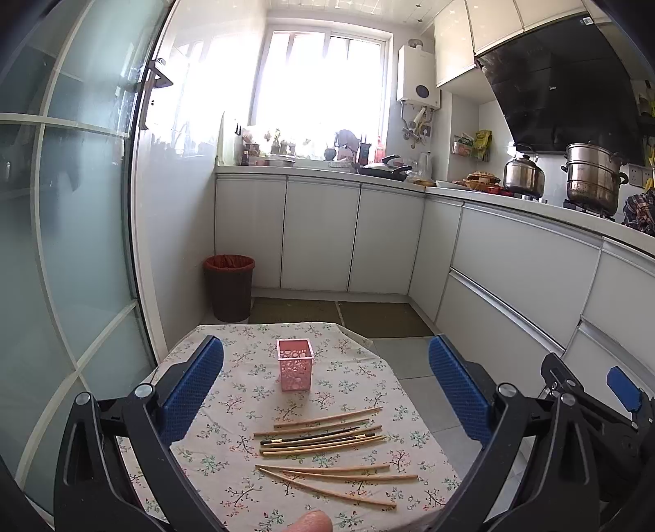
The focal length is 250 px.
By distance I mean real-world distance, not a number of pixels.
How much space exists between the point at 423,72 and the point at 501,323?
188.7 cm

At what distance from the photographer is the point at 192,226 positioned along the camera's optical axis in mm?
1019

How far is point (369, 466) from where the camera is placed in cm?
34.8

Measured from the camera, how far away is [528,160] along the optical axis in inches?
32.73

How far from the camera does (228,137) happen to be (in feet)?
4.199

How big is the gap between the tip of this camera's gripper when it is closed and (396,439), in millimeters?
445

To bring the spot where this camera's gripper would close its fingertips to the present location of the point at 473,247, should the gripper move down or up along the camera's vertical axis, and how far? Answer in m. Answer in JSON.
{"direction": "up", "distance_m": 0.124}

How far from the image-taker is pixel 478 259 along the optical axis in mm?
922

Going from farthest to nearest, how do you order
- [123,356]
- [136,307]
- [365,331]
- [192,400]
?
[365,331] → [136,307] → [123,356] → [192,400]

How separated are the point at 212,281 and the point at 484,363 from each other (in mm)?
1278

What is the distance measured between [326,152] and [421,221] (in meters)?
0.922

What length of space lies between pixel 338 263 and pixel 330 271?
0.067 metres

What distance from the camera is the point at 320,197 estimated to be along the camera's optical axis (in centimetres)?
134.4

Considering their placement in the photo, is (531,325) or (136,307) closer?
(136,307)

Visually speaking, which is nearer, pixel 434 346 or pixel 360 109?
pixel 434 346

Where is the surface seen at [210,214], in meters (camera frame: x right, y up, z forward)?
(-0.633, 0.288, 1.236)

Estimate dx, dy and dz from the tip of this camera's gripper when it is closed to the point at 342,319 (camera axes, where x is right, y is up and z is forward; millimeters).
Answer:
(80, -253, 1270)

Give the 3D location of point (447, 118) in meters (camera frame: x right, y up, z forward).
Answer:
(0.904, 1.127, 1.508)

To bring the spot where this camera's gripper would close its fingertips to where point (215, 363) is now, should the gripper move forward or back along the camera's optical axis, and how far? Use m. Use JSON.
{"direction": "back", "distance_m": 0.030}

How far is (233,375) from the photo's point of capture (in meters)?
0.551

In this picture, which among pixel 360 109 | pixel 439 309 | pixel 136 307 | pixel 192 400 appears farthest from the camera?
pixel 360 109

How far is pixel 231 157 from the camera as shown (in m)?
1.411

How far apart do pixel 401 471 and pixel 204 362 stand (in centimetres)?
45.6

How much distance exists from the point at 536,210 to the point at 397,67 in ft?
5.967

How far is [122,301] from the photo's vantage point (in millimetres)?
416

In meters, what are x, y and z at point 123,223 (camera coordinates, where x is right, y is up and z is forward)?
(-0.434, 0.096, 0.401)

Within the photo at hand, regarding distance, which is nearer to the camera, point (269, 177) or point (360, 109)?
point (269, 177)
